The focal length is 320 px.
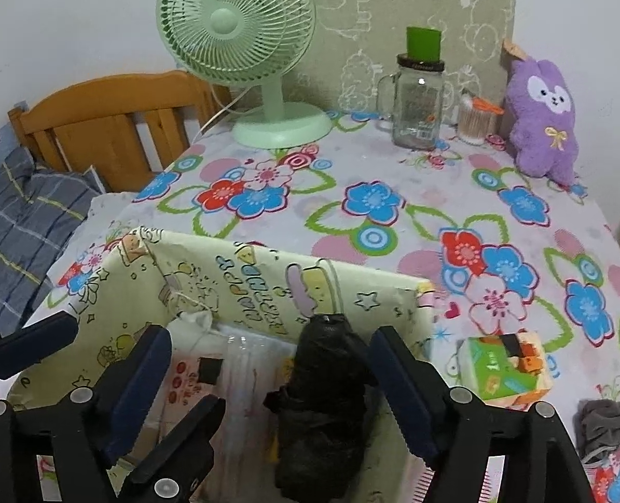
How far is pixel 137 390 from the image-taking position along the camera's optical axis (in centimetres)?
7.6

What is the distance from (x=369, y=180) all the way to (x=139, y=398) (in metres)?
0.377

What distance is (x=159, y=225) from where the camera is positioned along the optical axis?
0.358 metres

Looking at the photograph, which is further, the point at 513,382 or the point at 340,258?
the point at 340,258

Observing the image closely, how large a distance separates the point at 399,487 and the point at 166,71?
786 millimetres

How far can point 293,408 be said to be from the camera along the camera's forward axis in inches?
5.90

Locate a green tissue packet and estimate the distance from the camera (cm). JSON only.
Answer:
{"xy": [506, 374], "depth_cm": 18.3}

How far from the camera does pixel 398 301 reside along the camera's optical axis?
168mm

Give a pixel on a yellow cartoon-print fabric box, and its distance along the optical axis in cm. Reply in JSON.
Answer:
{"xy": [252, 275], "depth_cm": 18.8}

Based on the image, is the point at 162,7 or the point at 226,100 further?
the point at 226,100

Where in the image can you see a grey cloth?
(605, 426)

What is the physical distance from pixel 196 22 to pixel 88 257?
326 mm

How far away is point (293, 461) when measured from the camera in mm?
124

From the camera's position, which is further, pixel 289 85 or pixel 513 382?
pixel 289 85

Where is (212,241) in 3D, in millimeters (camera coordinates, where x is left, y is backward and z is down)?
(58, -185, -6)

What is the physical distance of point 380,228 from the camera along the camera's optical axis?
0.338 m

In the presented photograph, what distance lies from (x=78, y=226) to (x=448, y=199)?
2.694ft

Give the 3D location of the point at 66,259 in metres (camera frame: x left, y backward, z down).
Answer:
(0.423, -0.440, 0.015)

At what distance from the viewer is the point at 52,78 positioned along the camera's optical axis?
0.634m

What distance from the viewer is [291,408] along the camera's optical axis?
151 millimetres
